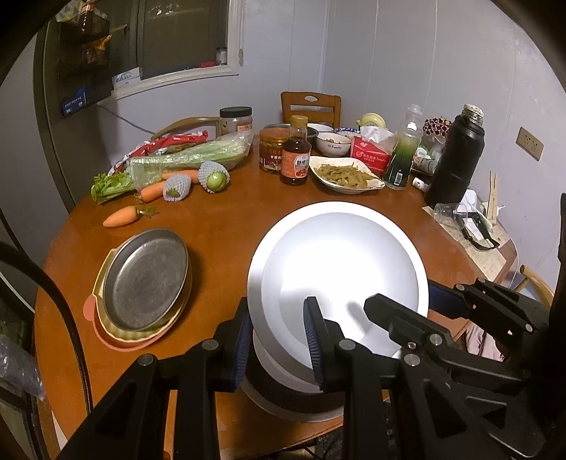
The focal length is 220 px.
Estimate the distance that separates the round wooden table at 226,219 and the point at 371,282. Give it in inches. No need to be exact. 11
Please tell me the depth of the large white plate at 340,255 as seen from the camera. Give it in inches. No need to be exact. 6
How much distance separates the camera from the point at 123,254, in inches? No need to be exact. 10
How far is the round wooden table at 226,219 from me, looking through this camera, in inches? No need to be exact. 15
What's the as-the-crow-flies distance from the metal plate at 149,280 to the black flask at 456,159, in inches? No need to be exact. 25
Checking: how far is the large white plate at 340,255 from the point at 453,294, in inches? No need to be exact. 3
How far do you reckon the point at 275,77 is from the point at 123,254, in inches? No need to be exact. 57
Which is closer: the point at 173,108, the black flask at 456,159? black flask at 456,159
